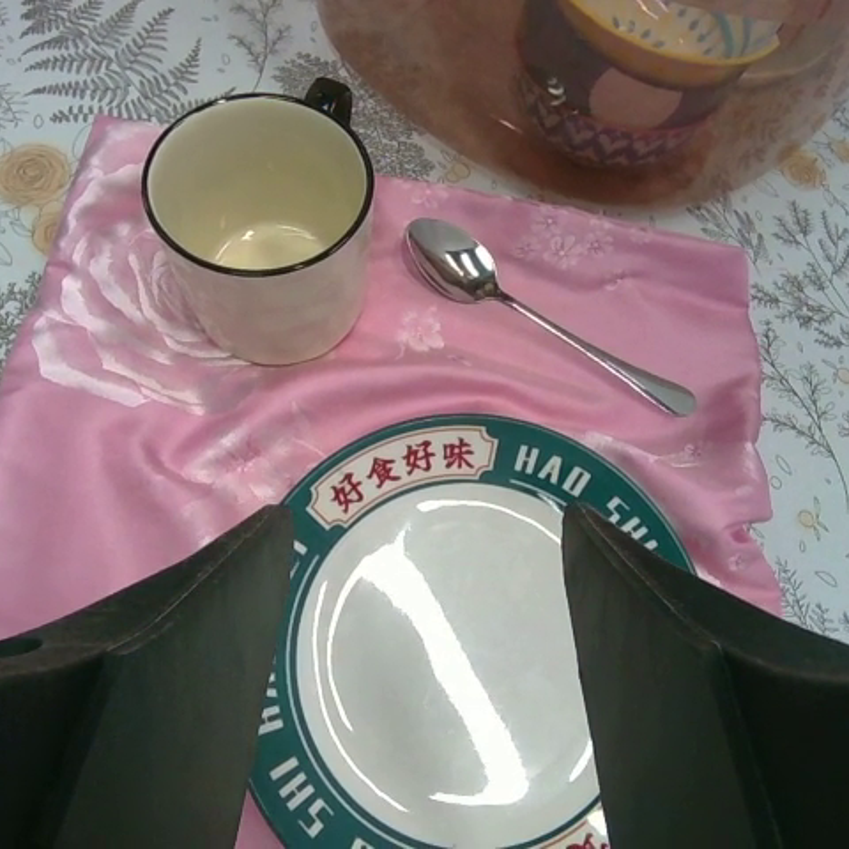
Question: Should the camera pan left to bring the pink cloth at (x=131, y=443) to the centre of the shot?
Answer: Yes

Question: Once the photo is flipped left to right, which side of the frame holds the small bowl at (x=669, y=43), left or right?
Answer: Left

